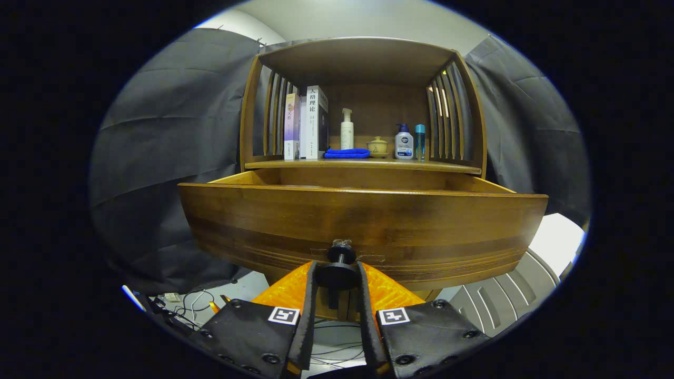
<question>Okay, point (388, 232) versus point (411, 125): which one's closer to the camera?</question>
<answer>Point (388, 232).</answer>
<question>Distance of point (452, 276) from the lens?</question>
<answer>14.7 cm.</answer>
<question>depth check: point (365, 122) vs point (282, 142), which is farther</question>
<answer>Point (365, 122).</answer>
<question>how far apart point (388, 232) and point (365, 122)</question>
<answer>58.8 cm.</answer>
